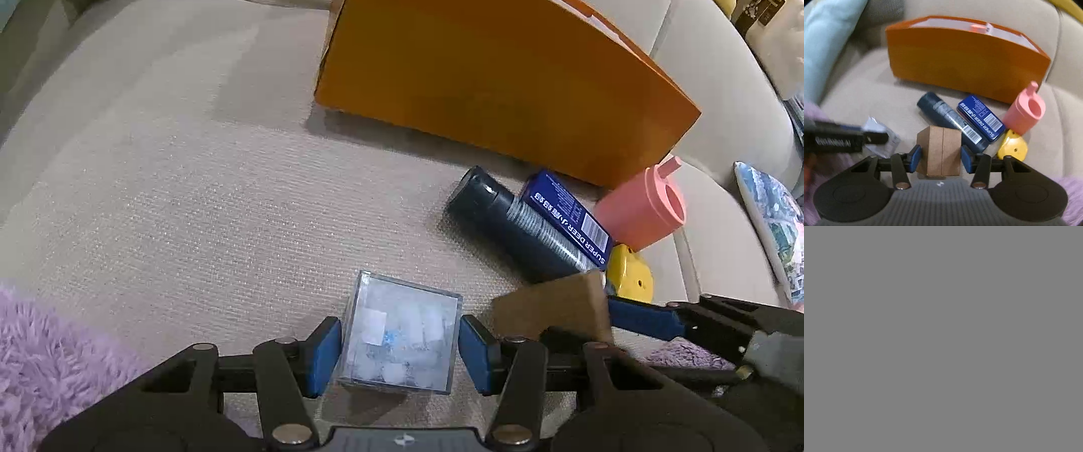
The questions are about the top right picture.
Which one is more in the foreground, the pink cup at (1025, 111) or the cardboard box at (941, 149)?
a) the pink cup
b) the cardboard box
b
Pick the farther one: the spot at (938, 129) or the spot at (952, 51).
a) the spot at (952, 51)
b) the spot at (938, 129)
a
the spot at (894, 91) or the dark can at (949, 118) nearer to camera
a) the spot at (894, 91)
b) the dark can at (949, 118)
b
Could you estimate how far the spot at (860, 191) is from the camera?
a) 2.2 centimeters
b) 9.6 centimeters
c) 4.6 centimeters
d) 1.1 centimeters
c
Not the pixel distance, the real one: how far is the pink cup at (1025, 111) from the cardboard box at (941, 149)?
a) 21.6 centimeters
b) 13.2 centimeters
b
